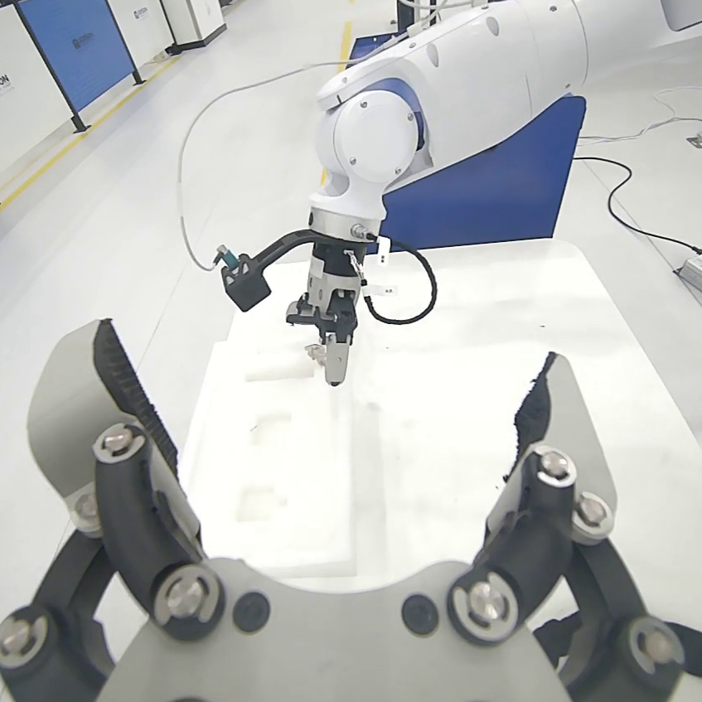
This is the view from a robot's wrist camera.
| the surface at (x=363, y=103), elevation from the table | 13.4 inches. |
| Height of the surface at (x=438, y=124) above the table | 12.3 inches. |
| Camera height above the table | 17.4 inches. |
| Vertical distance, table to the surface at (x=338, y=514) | 1.5 inches. |
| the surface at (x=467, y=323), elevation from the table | 0.0 inches. |
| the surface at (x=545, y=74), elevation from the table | 13.4 inches. |
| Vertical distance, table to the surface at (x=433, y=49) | 14.5 inches. |
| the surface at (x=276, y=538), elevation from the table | 1.3 inches. |
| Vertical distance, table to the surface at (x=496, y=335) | 0.0 inches. |
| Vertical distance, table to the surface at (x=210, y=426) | 1.4 inches. |
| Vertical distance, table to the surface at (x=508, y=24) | 14.8 inches. |
